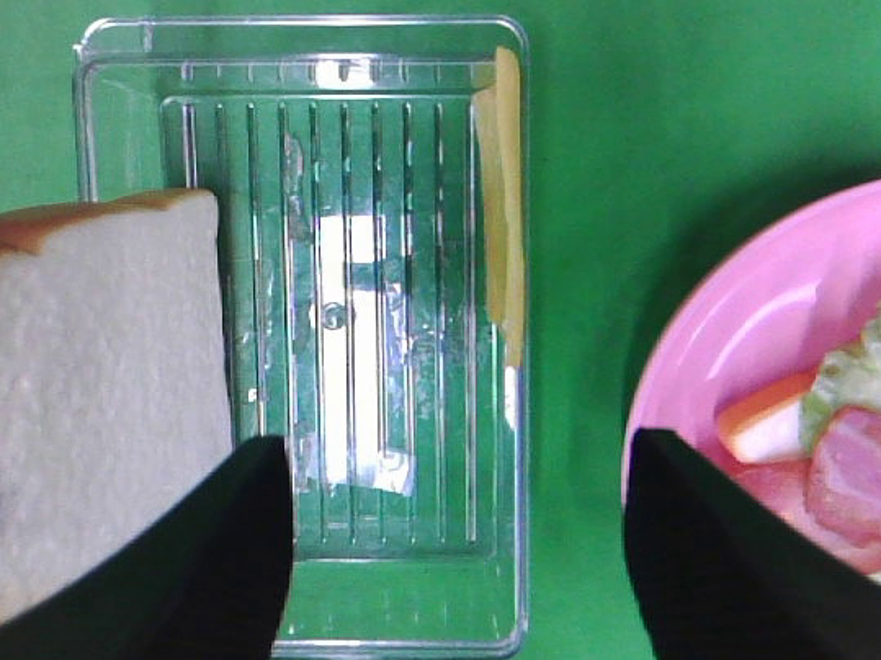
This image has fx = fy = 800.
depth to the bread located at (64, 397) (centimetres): 20
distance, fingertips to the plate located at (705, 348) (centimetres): 18
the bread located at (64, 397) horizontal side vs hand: left
